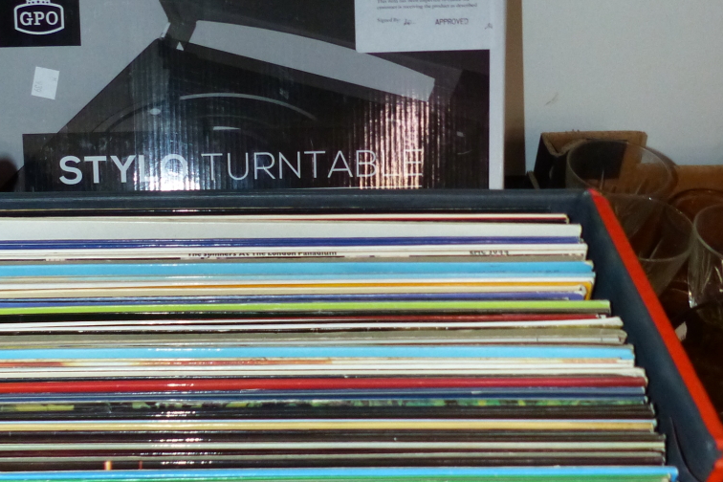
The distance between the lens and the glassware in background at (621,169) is 64.3 centimeters.
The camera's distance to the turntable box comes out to 56.3 centimeters.
